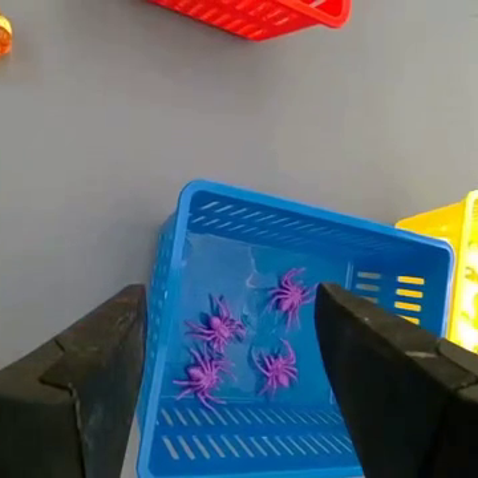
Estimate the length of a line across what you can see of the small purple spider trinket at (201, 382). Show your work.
Actual span ~ 2.2 cm
Endpoints: (197, 398), (209, 356)
Apparent span = sqrt((209 - 197)**2 + (398 - 356)**2) = 44 px
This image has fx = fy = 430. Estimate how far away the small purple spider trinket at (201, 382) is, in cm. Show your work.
Depth = focal length * actual span / apparent span = 430 * 2.2 / 44 = 21.5 cm
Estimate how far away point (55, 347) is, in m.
0.072
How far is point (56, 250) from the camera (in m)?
0.195
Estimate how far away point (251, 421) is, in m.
0.212
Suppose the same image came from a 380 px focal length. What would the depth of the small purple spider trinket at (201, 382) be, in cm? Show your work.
Depth = focal length * actual span / apparent span = 380 * 2.2 / 44 = 19.0 cm
